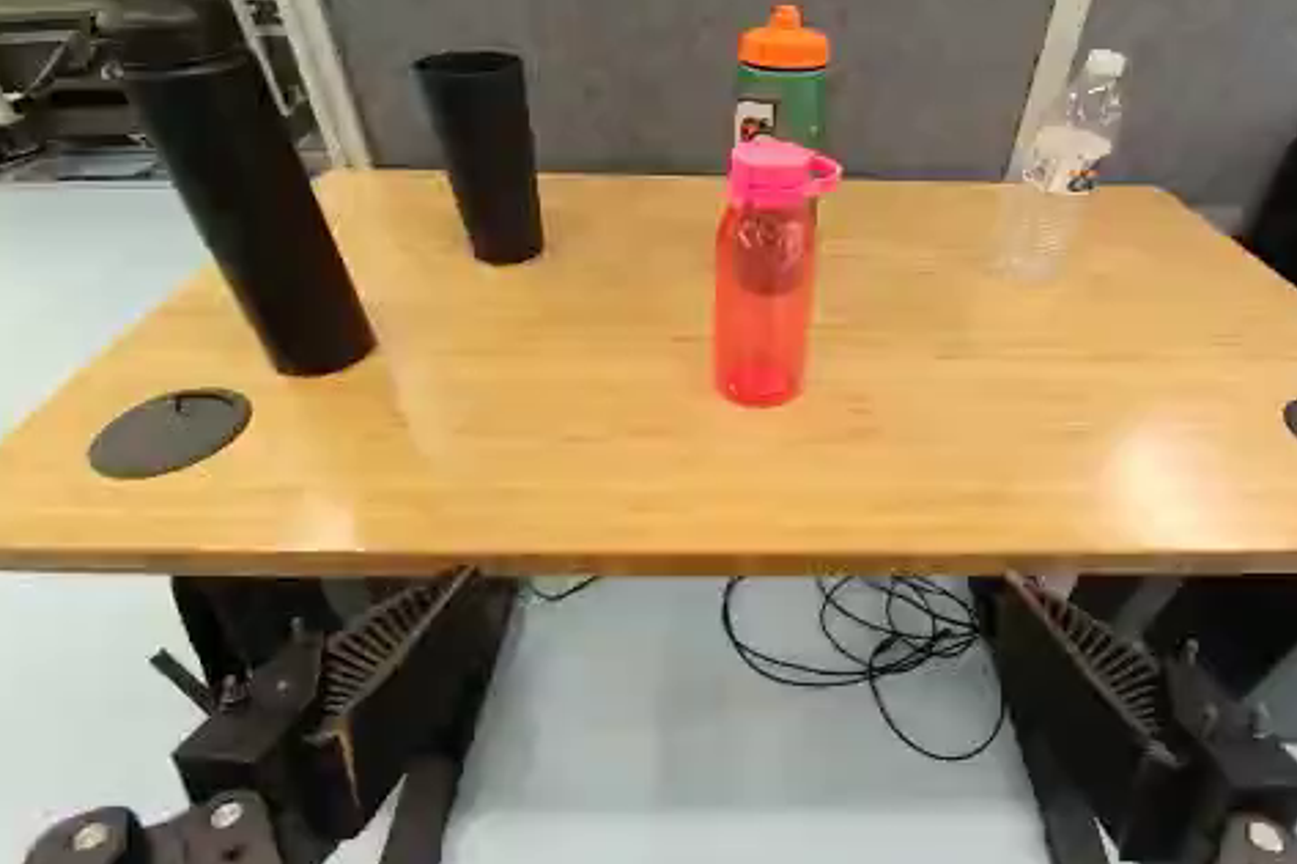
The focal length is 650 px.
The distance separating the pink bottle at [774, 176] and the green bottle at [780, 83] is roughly 16 cm.
